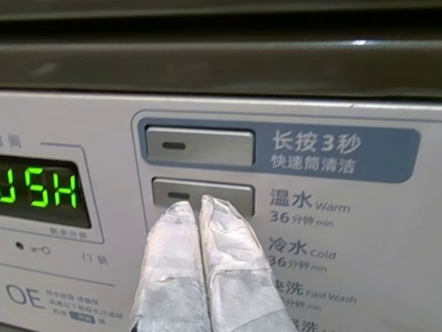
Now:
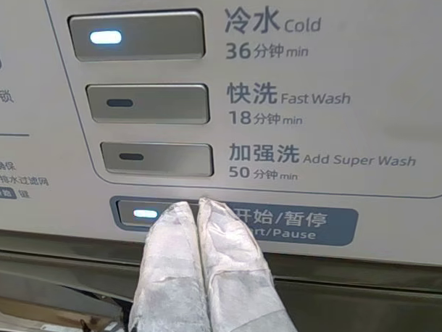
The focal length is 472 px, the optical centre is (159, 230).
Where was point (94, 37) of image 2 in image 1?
hidden
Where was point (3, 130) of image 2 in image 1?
[95, 279]
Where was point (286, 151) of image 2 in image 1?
[308, 325]
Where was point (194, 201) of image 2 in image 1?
out of view
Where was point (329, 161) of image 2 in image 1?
out of view
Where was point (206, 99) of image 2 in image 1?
hidden
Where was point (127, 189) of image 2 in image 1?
hidden
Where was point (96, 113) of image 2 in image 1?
hidden
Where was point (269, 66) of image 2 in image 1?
[298, 273]
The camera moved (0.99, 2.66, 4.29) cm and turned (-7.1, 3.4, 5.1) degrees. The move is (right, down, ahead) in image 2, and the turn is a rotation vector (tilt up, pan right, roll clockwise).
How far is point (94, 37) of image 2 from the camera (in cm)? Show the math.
Same point in image 1: hidden, so can't triangulate
Estimated depth ≈ 10.4 cm
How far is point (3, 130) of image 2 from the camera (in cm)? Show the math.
Same point in image 1: (95, 279)
Lens distortion: small
Without the rotation = (95, 279) rotated by (7.1, -3.4, -5.1) degrees = (69, 227)
Parallax in y = 227 − 130 = 97 px
Pixels from centre = 227 − 230 = -3 px
Depth = (focal length × move down − pixels from centre × move ahead) ÷ parallax = (472 × 2.66 − (-3) × 4.29) ÷ 97 = (1255.52 − (-12.87)) ÷ 97 = 1268.39 ÷ 97 = 13.1 cm
